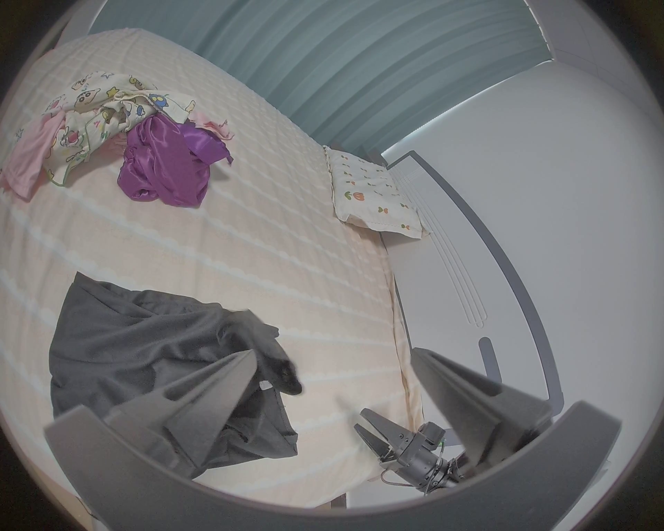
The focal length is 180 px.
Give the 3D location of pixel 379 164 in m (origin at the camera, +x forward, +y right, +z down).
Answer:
(1.200, 0.356, -0.752)

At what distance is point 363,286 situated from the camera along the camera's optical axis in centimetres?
57.9

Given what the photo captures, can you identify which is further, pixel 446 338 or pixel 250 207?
pixel 446 338

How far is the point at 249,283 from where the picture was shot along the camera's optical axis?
0.28m

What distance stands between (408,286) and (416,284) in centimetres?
3.2

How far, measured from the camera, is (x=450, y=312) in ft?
1.75

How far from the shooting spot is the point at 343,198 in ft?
2.19

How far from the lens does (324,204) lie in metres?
0.62

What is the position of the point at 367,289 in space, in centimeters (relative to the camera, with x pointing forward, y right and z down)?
(58.6, 11.6, 7.9)

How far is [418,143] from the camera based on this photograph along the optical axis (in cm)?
108.4

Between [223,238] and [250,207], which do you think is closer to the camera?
[223,238]

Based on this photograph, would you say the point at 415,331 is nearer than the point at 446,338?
No

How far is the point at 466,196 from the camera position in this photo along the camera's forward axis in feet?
2.19

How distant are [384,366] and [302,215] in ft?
1.59

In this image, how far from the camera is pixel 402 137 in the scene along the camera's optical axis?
126.3 centimetres

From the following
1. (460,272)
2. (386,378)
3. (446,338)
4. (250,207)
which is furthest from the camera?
(460,272)

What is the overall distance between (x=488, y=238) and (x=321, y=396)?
727 millimetres

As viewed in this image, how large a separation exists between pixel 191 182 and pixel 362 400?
52.9cm

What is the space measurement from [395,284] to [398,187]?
23.90 inches

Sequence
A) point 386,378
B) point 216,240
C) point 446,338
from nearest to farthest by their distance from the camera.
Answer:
point 216,240 < point 386,378 < point 446,338

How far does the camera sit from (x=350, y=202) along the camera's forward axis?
0.66 metres

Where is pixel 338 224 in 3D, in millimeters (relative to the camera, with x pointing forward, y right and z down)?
(619, 23, -142)

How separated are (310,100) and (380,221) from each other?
3.629ft
